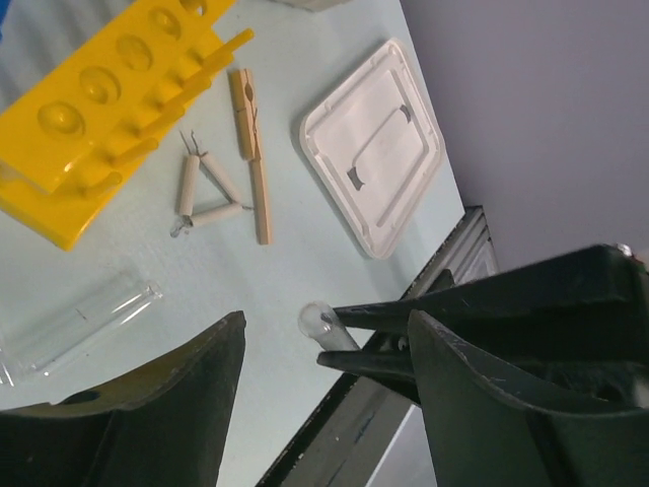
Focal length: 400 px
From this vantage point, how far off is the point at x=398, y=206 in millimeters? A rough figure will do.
585 mm
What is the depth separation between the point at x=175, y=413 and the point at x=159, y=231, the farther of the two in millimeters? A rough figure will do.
257 mm
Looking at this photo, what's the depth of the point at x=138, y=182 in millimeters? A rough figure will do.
326 mm
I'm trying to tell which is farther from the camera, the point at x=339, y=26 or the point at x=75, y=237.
the point at x=339, y=26
